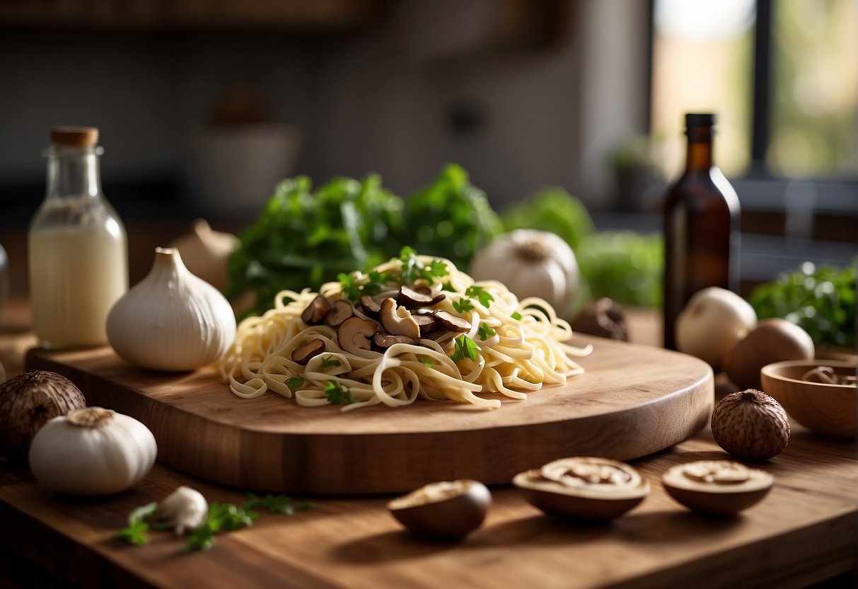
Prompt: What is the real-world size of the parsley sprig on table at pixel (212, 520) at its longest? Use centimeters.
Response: 9.8 cm

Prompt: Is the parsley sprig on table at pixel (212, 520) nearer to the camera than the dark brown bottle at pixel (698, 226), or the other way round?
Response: the parsley sprig on table

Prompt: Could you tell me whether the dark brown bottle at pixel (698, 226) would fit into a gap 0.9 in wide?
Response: no

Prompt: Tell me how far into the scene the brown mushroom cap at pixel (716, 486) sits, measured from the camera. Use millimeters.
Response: 727 mm

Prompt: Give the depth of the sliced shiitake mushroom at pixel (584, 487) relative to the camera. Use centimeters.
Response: 72.1 cm

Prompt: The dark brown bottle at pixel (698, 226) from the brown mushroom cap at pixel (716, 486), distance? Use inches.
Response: 15.4 in

